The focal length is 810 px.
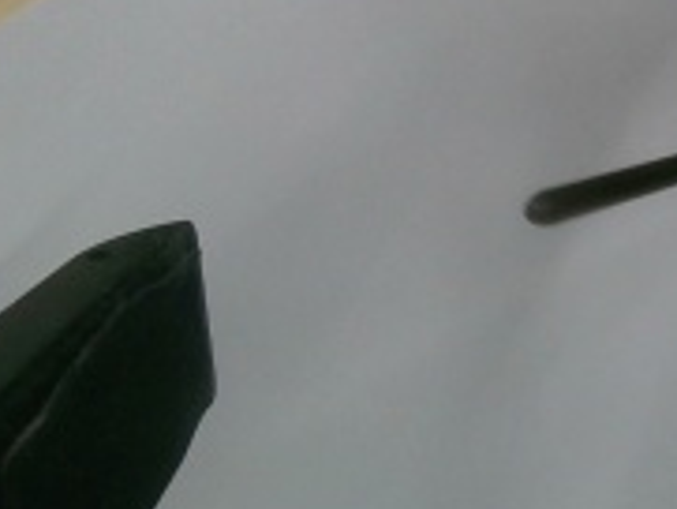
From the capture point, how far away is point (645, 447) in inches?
8.92

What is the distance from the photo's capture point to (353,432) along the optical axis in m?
0.252

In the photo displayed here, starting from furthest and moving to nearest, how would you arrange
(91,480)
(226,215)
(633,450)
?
(226,215)
(633,450)
(91,480)

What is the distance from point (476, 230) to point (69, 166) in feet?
0.574

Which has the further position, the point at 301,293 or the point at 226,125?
the point at 226,125

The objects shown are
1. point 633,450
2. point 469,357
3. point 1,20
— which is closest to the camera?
point 633,450

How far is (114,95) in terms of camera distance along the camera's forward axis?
38.6 cm

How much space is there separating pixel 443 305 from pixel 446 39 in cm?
14.8

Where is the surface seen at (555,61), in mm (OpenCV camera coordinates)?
(94, -84, 340)

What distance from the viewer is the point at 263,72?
1.233ft

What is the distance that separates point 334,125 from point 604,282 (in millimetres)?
135

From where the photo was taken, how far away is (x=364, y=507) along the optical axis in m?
0.237

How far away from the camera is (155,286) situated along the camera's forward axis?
8.4 centimetres

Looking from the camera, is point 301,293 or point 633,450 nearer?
point 633,450

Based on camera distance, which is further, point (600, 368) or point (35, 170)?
point (35, 170)

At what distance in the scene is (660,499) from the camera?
216 millimetres

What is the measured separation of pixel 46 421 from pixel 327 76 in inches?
12.20

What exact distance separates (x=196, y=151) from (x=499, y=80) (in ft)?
0.426

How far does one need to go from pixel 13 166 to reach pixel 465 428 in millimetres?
228

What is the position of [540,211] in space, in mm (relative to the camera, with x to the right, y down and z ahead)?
(74, -16, 290)

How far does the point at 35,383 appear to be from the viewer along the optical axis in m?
0.069

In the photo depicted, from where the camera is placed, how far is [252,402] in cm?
26.8

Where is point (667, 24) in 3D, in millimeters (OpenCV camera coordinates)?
(148, -104, 342)
